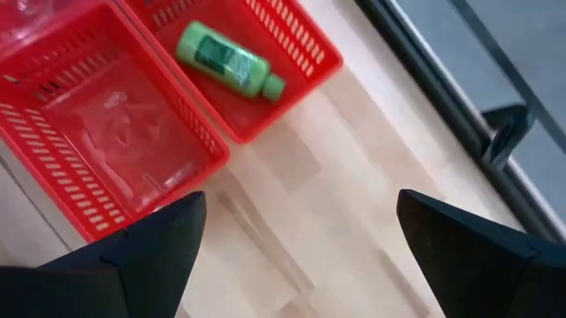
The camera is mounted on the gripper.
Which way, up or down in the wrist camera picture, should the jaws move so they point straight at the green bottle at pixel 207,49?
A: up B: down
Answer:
A: up
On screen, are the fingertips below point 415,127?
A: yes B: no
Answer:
A: yes
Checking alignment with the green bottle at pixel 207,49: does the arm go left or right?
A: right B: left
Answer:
B: left
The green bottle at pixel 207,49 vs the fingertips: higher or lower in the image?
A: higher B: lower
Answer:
A: higher
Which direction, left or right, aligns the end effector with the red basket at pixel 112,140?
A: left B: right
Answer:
A: left
